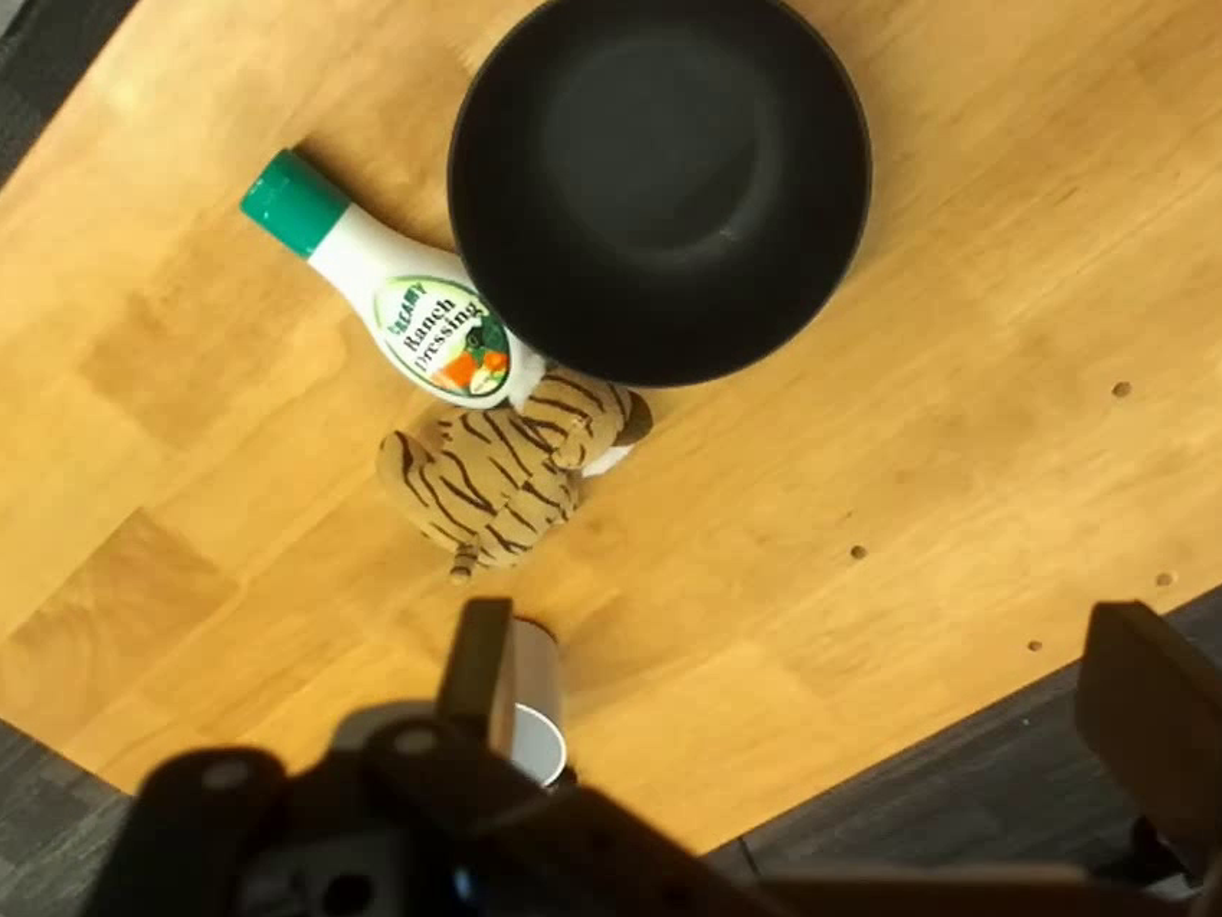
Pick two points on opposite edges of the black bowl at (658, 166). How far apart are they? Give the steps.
Real size ≈ 17.3 cm
Opposite edges: (448, 194), (871, 194)
Size in the image = 871 - 448 = 423 px
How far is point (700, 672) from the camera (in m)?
0.667
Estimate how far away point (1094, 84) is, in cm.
45.4
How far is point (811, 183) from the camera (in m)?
0.457
